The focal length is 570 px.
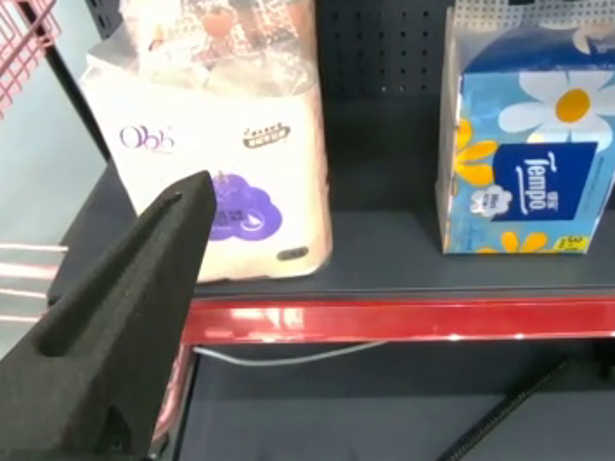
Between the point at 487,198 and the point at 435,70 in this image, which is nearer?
the point at 487,198

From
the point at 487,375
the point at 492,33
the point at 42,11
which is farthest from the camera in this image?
the point at 487,375

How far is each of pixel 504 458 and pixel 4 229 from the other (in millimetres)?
1020

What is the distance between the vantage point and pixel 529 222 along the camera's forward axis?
0.471m

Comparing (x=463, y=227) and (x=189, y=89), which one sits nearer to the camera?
(x=189, y=89)

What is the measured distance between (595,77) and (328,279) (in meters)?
0.277

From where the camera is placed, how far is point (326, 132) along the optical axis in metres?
0.650

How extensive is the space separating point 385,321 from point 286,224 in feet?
0.405

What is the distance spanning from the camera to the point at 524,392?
2.655 ft

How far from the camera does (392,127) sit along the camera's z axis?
63.9 centimetres

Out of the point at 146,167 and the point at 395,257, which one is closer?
the point at 146,167

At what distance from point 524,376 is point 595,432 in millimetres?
121

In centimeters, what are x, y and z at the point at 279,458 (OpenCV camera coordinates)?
(-3.6, 31.8, 82.4)

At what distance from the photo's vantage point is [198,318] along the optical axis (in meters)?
0.525

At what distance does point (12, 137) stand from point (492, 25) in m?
1.256

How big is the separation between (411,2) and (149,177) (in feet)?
1.096

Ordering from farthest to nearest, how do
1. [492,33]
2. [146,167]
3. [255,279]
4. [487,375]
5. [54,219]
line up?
[54,219], [487,375], [255,279], [146,167], [492,33]

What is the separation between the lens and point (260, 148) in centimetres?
42.5

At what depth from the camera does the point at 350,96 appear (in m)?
0.681

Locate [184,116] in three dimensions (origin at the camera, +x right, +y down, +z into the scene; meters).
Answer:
(-0.085, -0.080, 0.416)

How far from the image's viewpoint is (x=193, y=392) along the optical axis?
0.901m

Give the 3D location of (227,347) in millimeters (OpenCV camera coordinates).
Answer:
(-122, 184, 937)

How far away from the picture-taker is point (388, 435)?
0.817 metres
